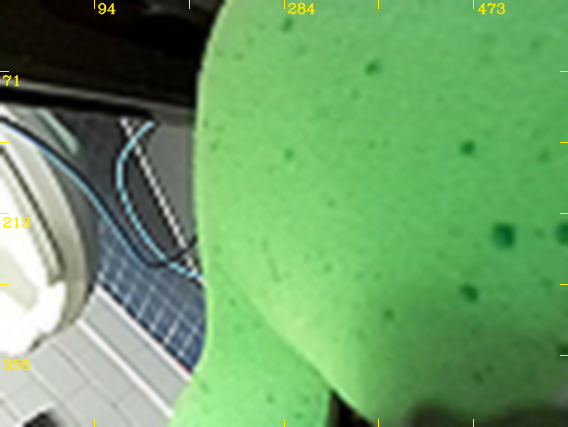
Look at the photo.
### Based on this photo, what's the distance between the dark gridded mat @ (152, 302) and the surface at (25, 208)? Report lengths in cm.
Around 59.0 centimetres

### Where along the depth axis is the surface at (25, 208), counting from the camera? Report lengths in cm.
Around 49.5 centimetres

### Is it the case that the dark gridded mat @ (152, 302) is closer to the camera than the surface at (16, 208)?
No

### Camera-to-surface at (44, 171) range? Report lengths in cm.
Around 48.6 centimetres

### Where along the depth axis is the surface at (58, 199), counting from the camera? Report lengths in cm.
Around 50.8 centimetres

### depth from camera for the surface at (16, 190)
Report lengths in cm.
Around 49.0 centimetres

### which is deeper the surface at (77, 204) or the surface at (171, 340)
The surface at (171, 340)

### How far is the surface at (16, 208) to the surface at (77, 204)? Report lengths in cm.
Around 6.5 centimetres

